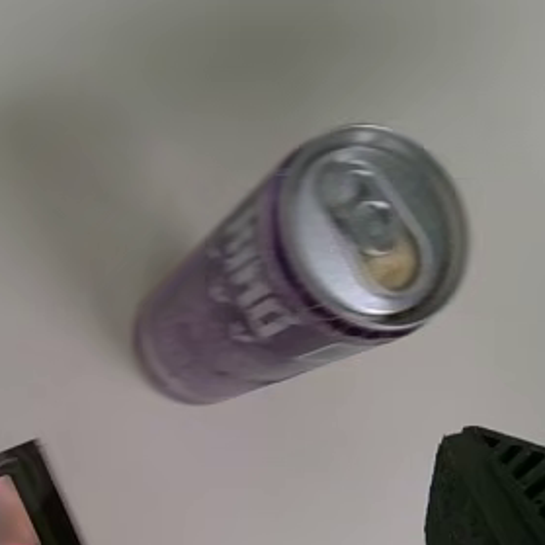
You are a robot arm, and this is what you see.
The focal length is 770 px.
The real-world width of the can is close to 56 mm.
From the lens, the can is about 216 mm away.
